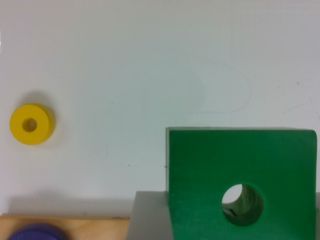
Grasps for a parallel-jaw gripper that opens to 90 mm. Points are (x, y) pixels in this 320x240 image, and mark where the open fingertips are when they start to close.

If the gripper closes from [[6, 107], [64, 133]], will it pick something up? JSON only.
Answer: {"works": true}

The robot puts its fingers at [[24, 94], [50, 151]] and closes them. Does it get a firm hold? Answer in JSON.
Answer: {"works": true}

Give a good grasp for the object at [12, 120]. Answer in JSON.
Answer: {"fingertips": [[30, 94], [36, 153]]}

